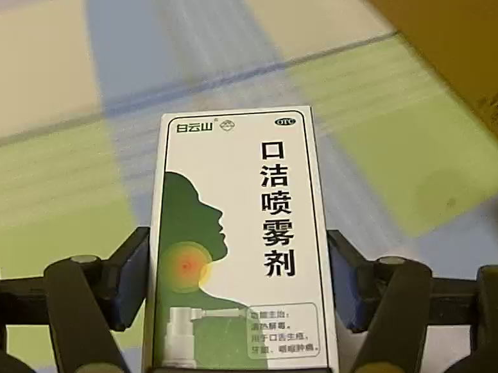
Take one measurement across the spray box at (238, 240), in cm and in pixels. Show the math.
Physical span: about 5.3 cm
Edges: (150, 240), (327, 240)
Span in pixels = 327 - 150 = 177 px
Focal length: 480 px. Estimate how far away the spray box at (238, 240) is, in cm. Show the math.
Depth = focal length * physical span / span in pixels = 480 * 5.3 / 177 = 14.4 cm
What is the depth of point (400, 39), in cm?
40.6
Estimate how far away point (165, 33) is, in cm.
40.4
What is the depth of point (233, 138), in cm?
16.5
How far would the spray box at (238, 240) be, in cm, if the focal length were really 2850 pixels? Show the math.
Depth = focal length * physical span / span in pixels = 2850 * 5.3 / 177 = 85.3 cm
